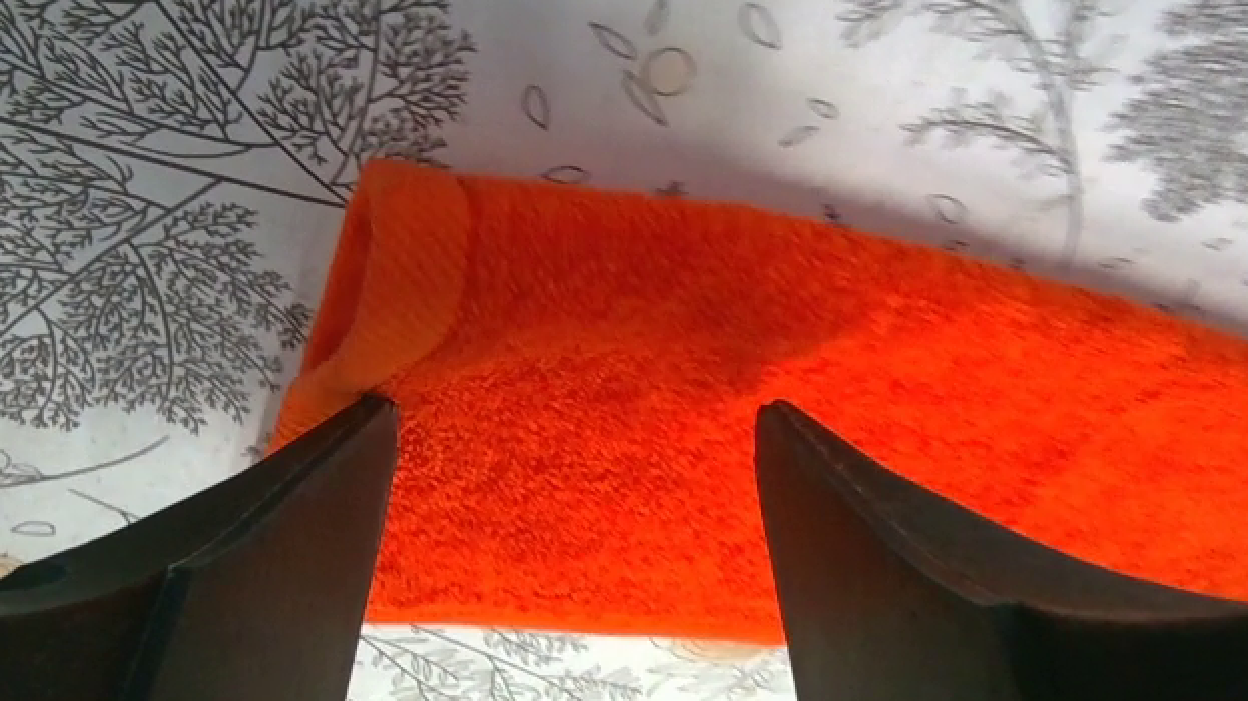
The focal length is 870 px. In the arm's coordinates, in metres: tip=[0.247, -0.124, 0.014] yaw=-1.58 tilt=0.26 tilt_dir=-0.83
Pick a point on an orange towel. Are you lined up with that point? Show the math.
Orange towel: at (575, 325)
Where the gripper would land: (568, 395)
Gap right in the image ≈ 0.001 m
Gap up in the image ≈ 0.020 m
Image right, in the arm's axes = (cos(yaw), sin(yaw)) = (cos(-1.58), sin(-1.58)) = (-0.009, -1.000)
Image up, in the arm's axes = (-sin(yaw), cos(yaw)) = (1.000, -0.009)
Move = gap right × image right + gap up × image up = 0.001 × (-0.009, -1.000) + 0.020 × (1.000, -0.009) = (0.020, -0.001) m
New position = tip + move = (0.247, -0.124) + (0.020, -0.001) = (0.267, -0.125) m
Length of the move = √(0.020² + (-0.001)²) = 0.02002 m
Lined up (within 0.02 m)? 0.02002 ≥ 0.02, so no
